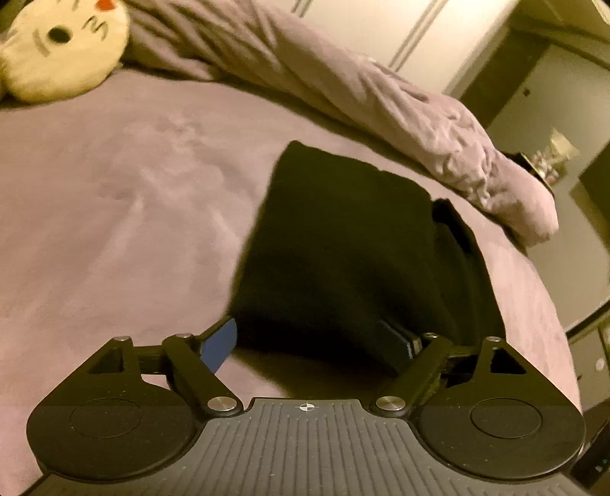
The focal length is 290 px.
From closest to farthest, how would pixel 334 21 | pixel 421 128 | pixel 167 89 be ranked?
pixel 167 89 → pixel 421 128 → pixel 334 21

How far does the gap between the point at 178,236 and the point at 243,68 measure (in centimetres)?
44.6

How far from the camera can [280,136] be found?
0.46 metres

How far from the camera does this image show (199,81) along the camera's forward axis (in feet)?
1.61

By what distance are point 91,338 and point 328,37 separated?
63.7cm

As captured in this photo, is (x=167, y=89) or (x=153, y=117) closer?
(x=153, y=117)

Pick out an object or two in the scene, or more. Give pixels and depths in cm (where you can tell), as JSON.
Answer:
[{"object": "black fleecy garment", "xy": [343, 244]}, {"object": "purple bed", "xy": [114, 213], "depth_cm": 23.5}]

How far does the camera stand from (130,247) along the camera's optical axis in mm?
223

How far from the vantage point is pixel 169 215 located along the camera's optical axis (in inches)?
10.42

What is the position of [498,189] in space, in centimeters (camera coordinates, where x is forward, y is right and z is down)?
(63.4, 52.9, -16.6)

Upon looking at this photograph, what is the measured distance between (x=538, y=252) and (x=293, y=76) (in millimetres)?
2242

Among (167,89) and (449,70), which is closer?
(167,89)

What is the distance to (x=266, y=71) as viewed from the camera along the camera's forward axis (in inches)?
19.95

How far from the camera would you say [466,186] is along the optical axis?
2.118ft

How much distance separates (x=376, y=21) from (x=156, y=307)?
2133mm

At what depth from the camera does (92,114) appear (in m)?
0.30

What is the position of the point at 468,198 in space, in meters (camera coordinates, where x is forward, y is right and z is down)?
(0.667, 0.440, -0.141)

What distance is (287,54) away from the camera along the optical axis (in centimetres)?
48.0
